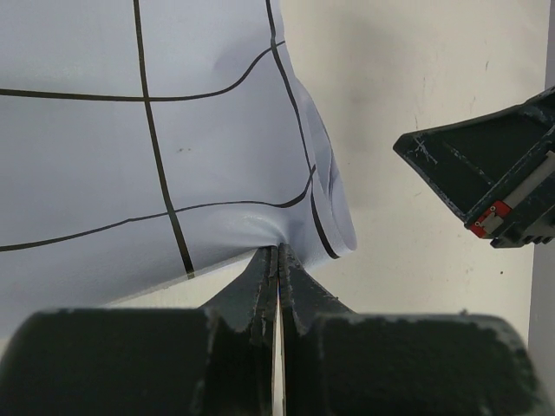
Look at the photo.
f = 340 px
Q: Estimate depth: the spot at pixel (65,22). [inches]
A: About 6.5 inches.
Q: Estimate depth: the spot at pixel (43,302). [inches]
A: About 6.6 inches.
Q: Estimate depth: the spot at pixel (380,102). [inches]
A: About 11.5 inches.
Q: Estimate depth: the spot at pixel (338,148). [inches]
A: About 10.5 inches.
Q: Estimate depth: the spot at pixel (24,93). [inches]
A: About 6.2 inches.
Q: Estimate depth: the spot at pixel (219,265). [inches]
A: About 8.2 inches.
